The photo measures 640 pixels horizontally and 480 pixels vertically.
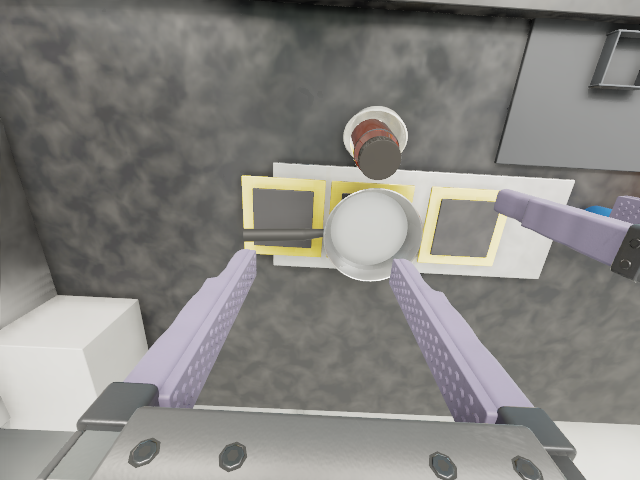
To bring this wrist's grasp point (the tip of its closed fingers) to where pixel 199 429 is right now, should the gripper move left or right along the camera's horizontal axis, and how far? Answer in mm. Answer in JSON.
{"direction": "left", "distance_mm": 25}

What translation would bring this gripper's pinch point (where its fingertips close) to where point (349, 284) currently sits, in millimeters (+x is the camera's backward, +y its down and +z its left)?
(-412, 77, -59)

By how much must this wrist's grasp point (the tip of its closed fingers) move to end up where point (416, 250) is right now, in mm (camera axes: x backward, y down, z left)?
(-317, 2, -166)

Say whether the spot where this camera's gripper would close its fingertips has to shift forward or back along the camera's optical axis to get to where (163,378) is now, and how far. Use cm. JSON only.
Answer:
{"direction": "back", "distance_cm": 9.4}

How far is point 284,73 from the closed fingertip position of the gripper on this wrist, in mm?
400

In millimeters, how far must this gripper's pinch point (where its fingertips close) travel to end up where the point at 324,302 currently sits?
443

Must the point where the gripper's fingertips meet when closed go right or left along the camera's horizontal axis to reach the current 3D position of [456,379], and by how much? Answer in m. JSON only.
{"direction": "right", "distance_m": 0.040}

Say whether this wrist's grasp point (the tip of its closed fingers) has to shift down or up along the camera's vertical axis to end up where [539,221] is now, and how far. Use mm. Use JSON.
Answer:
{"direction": "up", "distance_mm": 27}

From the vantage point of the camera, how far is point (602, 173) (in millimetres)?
497

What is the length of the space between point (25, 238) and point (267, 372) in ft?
1.812

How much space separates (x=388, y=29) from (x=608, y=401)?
3.246 ft

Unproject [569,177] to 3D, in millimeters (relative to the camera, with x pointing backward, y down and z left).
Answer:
(-500, -113, -450)

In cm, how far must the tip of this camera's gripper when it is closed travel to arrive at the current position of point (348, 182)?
34.9

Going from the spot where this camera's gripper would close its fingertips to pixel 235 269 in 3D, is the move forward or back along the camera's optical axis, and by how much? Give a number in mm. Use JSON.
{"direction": "back", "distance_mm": 30}

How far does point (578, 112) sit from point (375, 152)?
0.370m

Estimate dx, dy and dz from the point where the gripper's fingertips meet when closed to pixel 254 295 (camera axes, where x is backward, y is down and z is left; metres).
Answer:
(-0.422, 0.102, 0.142)

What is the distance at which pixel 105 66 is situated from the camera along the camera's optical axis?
0.442m

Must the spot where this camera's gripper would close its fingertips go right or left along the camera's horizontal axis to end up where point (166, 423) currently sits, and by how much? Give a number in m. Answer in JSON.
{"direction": "left", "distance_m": 0.032}

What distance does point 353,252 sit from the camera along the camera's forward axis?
0.528m

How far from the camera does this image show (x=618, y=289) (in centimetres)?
58.0
